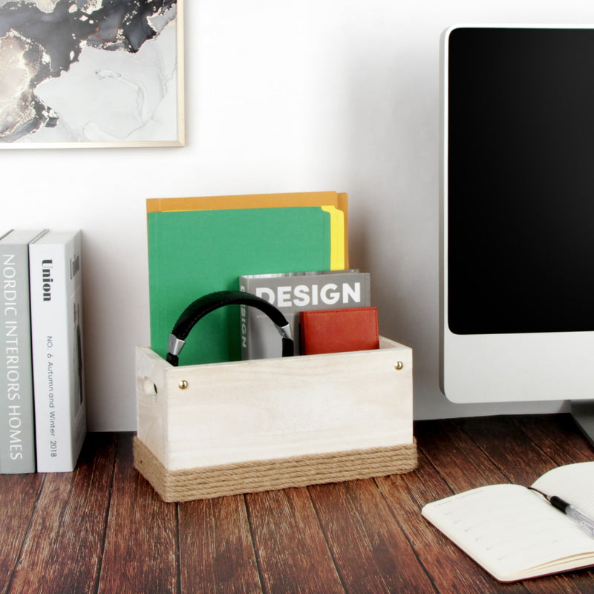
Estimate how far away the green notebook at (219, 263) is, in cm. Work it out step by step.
Opposite edges: (147, 249), (339, 249)
Physical size ≈ 22.2 cm
Size in the image = 339 − 147 = 192 px
Focal length ≈ 1390 px
Distance from the camera = focal length × physical size / size in the image = 1390 × 22.2 / 192 = 160.7 cm
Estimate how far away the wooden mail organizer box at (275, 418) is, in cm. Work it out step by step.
Opposite edges: (137, 425), (412, 413)
Physical size ≈ 30.8 cm
Size in the image = √((412 − 137)² + (425 − 413)²) = 275 px
Distance from the camera = focal length × physical size / size in the image = 1390 × 30.8 / 275 = 155.7 cm
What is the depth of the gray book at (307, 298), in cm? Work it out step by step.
Opposite edges: (239, 311), (371, 305)
Physical size ≈ 15.2 cm
Size in the image = √((371 − 239)² + (311 − 305)²) = 132 px
Distance from the camera = focal length × physical size / size in the image = 1390 × 15.2 / 132 = 160.1 cm
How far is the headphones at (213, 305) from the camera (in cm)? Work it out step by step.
Opposite edges: (168, 339), (290, 329)
Physical size ≈ 13.6 cm
Size in the image = √((290 − 168)² + (339 − 329)²) = 122 px
Distance from the camera = focal length × physical size / size in the image = 1390 × 13.6 / 122 = 155.0 cm
